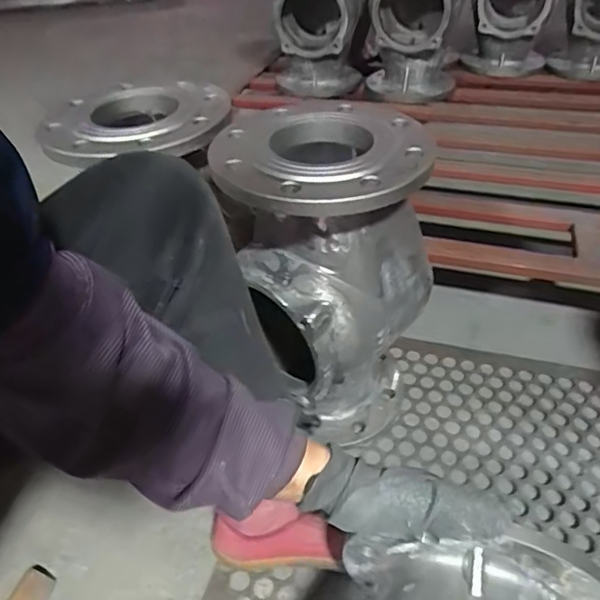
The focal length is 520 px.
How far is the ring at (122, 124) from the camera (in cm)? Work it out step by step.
Edge pixels: (36, 133), (231, 110)
Physical size ~ 22.2 cm
Apparent size = sqrt((231 - 36)**2 + (133 - 110)**2) = 196 px
Distance = focal length * physical size / apparent size = 520 * 22.2 / 196 = 58.9 cm
